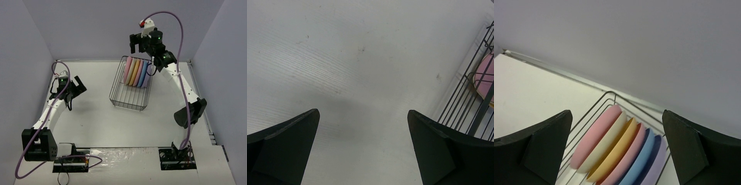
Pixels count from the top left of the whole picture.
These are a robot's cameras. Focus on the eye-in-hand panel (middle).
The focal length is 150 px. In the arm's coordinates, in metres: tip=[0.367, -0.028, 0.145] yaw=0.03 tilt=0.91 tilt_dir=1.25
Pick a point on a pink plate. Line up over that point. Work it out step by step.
Pink plate: at (487, 77)
Spot straight below the gripper: (336, 101)
Error right in the picture ≈ 0.364 m
Error up in the picture ≈ 0.051 m
Picture right, in the arm's axes = (cos(yaw), sin(yaw)) = (cos(0.03), sin(0.03)) = (1.000, 0.030)
Picture up, in the arm's axes = (-sin(yaw), cos(yaw)) = (-0.030, 1.000)
Move = error right * picture right + error up * picture up = 0.364 * (1.000, 0.030) + 0.051 * (-0.030, 1.000) = (0.362, 0.062) m
Goal = tip + move = (0.367, -0.028) + (0.362, 0.062) = (0.729, 0.034) m
Distance to move = sqrt(0.362^2 + 0.062^2) = 0.367 m
Lined up before the move (within 0.02 m)? 0.367 >= 0.02, so no
